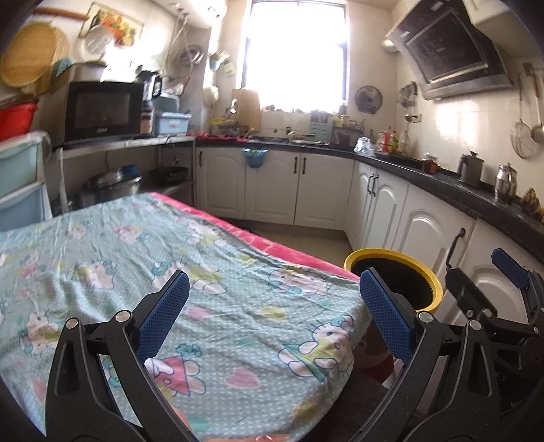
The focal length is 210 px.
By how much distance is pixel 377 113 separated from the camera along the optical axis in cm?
176.3

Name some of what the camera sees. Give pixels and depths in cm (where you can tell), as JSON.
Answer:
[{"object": "cartoon-cat cloth", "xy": [142, 258], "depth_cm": 34.3}, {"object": "microwave", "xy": [101, 112]}]

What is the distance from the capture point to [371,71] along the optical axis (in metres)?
1.632

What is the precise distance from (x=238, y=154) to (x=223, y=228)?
47.22 inches

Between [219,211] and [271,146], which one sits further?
[219,211]

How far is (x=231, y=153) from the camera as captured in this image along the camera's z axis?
5.122ft

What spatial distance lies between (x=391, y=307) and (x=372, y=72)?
7.939 ft

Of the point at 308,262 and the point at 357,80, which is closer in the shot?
the point at 308,262

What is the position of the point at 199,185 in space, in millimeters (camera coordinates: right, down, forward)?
(-608, -263, 1697)

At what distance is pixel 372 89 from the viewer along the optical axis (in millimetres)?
1671

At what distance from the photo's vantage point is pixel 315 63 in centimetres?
177.8

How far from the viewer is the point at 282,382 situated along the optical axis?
0.542ft

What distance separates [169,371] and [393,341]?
0.212 meters

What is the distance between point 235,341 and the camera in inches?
8.43

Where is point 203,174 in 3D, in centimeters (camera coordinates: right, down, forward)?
(-56.4, -35.1, 165.6)

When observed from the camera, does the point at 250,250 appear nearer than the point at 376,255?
Yes

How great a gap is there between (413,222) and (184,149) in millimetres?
1658

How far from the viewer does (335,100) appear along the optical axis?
1.879m
